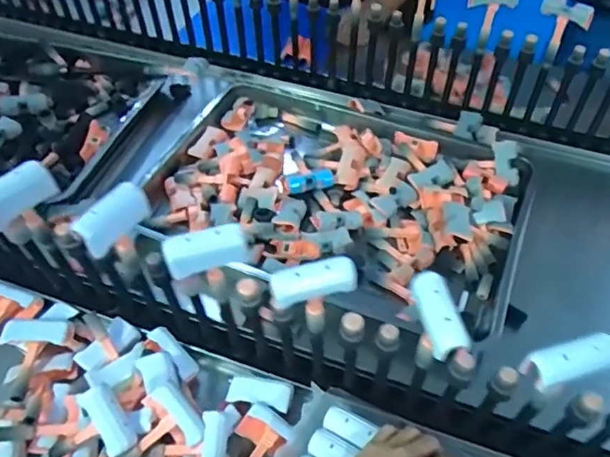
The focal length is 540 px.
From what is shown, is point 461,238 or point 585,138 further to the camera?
point 585,138

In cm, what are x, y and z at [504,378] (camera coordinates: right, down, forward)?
(19.0, 14.3, 50.5)

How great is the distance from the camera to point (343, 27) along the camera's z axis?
102.7cm

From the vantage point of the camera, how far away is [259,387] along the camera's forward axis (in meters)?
0.667

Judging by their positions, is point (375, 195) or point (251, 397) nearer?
point (251, 397)

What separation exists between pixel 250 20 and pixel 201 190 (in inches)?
15.90

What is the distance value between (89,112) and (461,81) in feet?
2.451

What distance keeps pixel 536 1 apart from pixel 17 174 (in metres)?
0.792

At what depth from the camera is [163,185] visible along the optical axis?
0.909m

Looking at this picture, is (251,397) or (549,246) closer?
(251,397)

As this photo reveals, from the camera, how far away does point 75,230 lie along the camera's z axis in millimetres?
543

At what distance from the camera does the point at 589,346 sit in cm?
43.7

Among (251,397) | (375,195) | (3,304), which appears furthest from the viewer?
(375,195)

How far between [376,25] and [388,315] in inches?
21.80

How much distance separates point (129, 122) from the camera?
104.7cm

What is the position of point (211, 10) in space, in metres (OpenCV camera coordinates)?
(-0.191, -0.448, 1.120)

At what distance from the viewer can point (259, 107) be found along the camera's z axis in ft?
3.444

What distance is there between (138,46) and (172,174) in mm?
502

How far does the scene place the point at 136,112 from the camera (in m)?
1.047

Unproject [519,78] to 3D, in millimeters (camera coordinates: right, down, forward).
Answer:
(389, -273, 960)

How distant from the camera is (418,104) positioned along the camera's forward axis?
112.0 centimetres

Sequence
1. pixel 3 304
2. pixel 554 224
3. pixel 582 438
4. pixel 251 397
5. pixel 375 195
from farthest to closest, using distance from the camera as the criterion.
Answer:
pixel 554 224
pixel 375 195
pixel 3 304
pixel 251 397
pixel 582 438

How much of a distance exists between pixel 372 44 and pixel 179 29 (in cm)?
43.2
